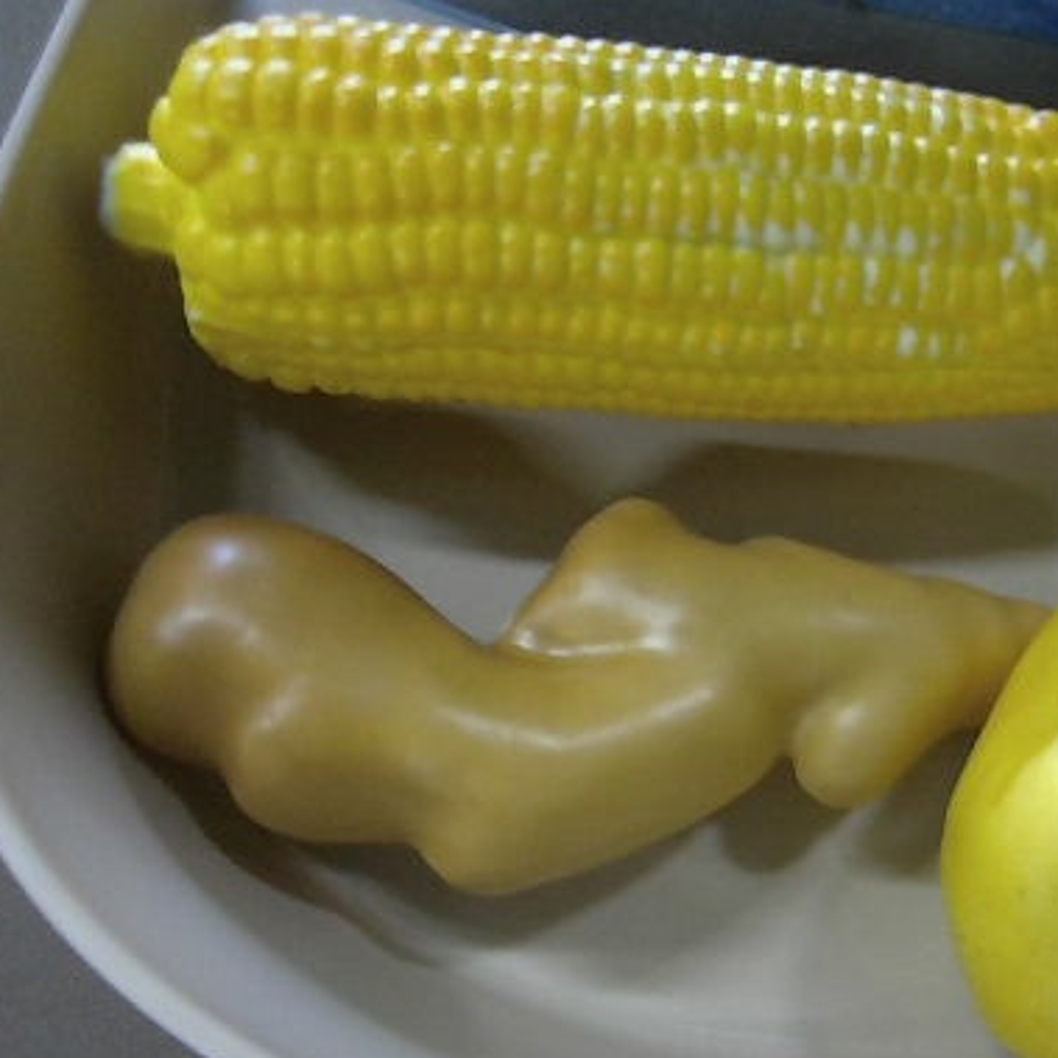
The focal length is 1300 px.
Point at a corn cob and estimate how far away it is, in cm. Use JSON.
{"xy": [422, 213], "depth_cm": 15.9}
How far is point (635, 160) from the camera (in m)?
0.162
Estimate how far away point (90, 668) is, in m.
0.180
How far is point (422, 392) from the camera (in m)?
0.177
